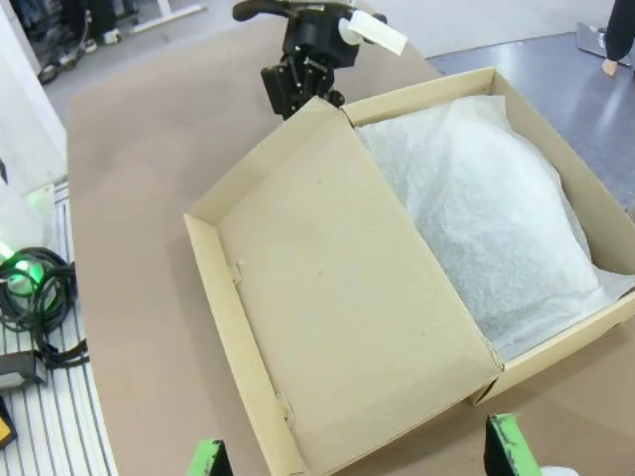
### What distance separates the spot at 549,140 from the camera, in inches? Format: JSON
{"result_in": 18.1}

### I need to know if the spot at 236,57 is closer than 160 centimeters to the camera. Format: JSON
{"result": true}

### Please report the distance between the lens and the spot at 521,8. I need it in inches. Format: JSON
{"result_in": 80.1}

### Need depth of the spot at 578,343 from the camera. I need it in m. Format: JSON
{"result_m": 0.387}

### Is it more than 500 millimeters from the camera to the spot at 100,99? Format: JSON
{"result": true}

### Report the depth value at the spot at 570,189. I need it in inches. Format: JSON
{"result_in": 17.5}

